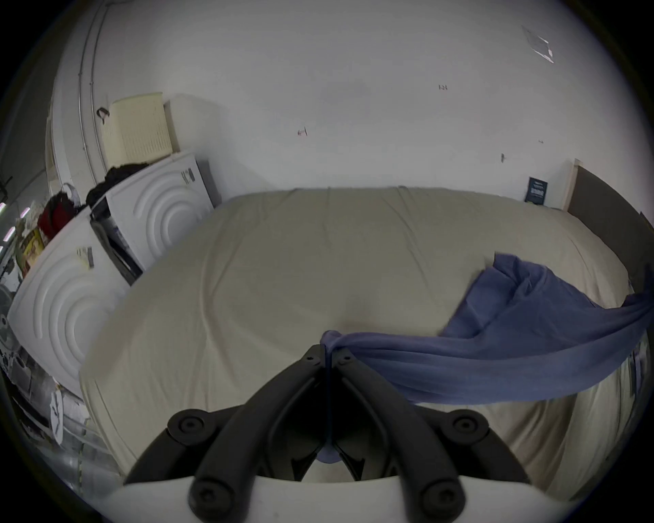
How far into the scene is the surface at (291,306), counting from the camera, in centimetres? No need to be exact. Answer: 32 cm
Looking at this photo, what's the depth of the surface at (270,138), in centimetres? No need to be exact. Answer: 84 cm
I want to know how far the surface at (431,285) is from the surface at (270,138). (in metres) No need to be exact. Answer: 0.98 m
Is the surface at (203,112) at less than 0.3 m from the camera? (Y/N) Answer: N
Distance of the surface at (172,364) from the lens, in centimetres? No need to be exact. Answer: 24 cm
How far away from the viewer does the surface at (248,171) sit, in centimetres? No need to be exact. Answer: 98 cm
